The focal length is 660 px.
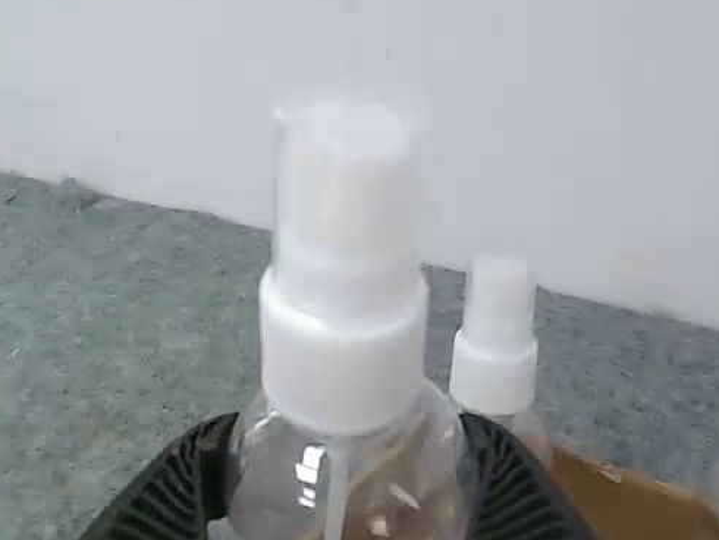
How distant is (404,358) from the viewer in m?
0.10

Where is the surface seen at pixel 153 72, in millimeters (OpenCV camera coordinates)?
(-144, -138, 474)

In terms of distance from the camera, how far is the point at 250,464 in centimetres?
10.9

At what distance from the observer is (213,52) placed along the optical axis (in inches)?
17.60

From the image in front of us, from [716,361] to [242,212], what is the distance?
0.34 meters

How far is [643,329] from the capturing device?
1.321 feet

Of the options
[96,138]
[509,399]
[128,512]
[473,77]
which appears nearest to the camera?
[128,512]

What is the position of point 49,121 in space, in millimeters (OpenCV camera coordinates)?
(-243, -117, 533)

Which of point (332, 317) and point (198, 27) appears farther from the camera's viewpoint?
point (198, 27)

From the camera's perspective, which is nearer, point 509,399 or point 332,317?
point 332,317

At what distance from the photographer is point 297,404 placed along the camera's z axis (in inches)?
3.91

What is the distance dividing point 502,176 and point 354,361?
34.1cm

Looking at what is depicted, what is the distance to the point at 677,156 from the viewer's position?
36.6cm

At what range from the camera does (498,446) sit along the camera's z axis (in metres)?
0.11

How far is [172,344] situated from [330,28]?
0.695 ft

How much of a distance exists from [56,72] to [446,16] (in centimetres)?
30.3

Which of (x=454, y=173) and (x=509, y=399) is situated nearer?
(x=509, y=399)

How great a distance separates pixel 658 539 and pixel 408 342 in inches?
8.27

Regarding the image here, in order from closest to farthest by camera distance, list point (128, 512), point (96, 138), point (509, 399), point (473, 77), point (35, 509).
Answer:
point (128, 512) → point (509, 399) → point (35, 509) → point (473, 77) → point (96, 138)

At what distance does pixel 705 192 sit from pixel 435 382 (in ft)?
0.61

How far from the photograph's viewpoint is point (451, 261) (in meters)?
0.46

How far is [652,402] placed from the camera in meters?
0.35

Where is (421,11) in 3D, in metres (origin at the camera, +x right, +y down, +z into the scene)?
(0.035, -0.146, 0.381)
